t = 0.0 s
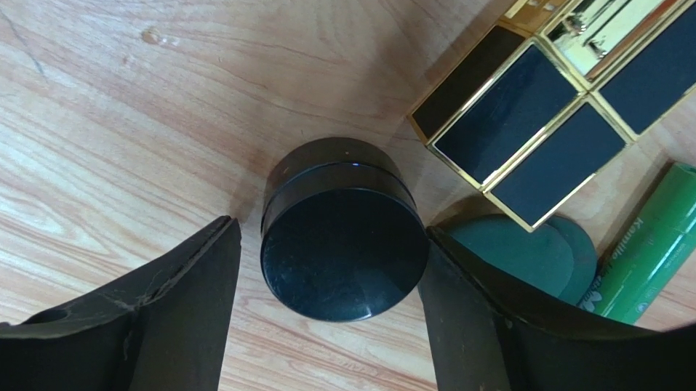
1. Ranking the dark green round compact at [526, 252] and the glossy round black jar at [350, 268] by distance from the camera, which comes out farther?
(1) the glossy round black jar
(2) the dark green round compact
(2) the dark green round compact
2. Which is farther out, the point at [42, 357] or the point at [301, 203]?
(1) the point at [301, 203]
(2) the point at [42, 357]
(1) the point at [301, 203]
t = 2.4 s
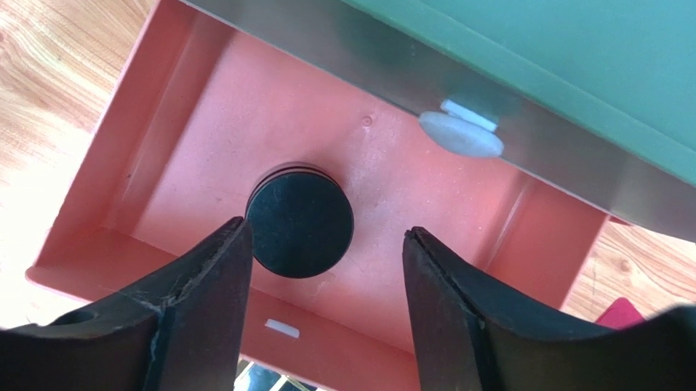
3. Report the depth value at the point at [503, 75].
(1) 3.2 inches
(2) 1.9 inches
(1) 3.2 inches
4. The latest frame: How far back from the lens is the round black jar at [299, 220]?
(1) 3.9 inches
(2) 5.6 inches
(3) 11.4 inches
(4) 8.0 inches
(4) 8.0 inches
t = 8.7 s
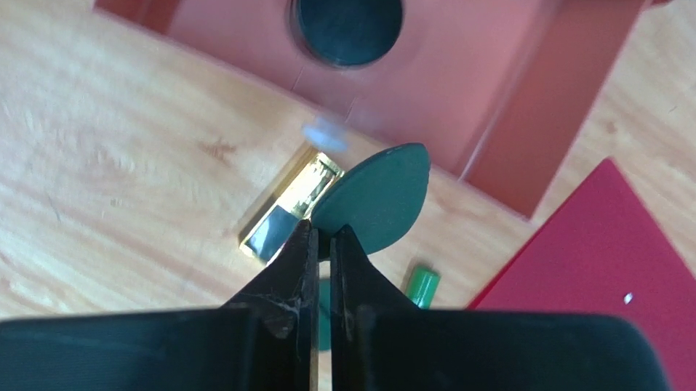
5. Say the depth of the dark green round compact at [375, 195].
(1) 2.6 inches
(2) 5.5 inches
(2) 5.5 inches
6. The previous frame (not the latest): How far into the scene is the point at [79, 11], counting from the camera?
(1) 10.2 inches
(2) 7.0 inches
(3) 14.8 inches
(1) 10.2 inches
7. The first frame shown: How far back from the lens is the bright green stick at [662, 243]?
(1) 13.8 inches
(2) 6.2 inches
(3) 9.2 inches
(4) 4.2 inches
(2) 6.2 inches
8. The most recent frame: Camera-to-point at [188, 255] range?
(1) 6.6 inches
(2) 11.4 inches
(2) 11.4 inches
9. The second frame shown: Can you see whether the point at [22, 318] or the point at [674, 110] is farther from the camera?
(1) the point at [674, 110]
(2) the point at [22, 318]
(2) the point at [22, 318]
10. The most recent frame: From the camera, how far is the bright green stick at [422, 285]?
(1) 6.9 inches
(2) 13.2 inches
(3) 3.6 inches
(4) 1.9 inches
(2) 13.2 inches
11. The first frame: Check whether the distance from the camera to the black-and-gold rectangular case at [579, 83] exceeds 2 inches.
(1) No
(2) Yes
(2) Yes
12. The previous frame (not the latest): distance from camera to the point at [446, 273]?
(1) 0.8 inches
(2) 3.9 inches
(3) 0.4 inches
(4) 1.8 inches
(2) 3.9 inches
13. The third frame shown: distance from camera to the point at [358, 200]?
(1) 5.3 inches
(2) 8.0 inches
(1) 5.3 inches
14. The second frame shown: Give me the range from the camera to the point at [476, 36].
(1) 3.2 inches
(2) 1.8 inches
(1) 3.2 inches
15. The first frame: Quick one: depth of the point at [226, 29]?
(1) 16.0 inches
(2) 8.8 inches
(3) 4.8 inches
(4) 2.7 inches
(3) 4.8 inches
